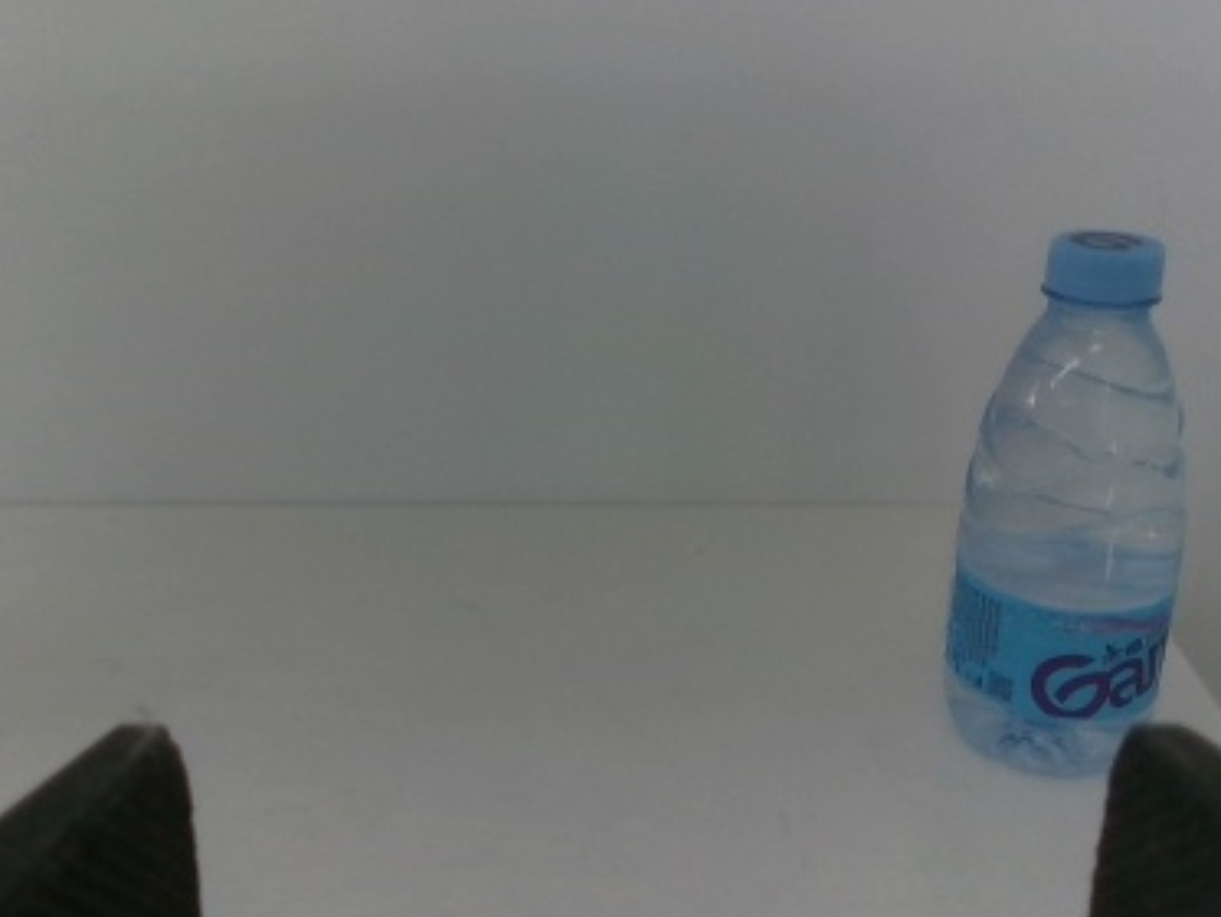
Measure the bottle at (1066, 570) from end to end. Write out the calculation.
Actual size ≈ 16.5 cm
Opposite edges: (1043, 770), (1105, 234)
Size in the image = √((1105 - 1043)² + (770 - 234)²) = 540 px
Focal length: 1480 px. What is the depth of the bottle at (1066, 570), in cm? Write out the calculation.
Distance = focal length · actual size / size in the image = 1480 · 16.5 / 540 = 45.2 cm
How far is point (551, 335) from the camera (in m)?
0.633
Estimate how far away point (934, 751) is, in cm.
47.8
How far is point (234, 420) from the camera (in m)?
0.651
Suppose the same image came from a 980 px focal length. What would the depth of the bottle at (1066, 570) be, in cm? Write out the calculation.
Distance = focal length · actual size / size in the image = 980 · 16.5 / 540 = 29.9 cm
